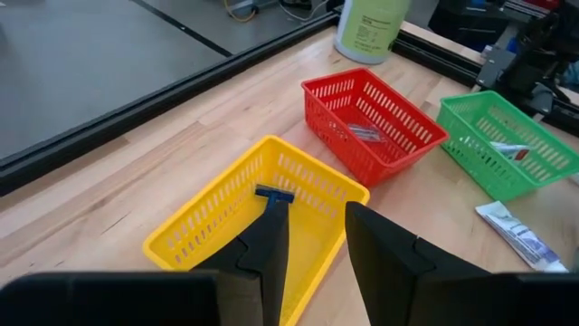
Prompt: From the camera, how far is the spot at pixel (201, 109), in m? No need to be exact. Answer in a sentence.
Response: The distance between the lens and the spot at pixel (201, 109) is 0.38 m.

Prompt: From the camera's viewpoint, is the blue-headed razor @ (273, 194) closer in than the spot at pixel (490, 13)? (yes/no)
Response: yes

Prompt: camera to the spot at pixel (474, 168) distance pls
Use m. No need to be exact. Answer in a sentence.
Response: In camera coordinates, the spot at pixel (474, 168) has a depth of 0.36 m.

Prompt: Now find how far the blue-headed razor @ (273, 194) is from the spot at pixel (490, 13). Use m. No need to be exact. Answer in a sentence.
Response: The spot at pixel (490, 13) and the blue-headed razor @ (273, 194) sit about 2.67 m from each other.

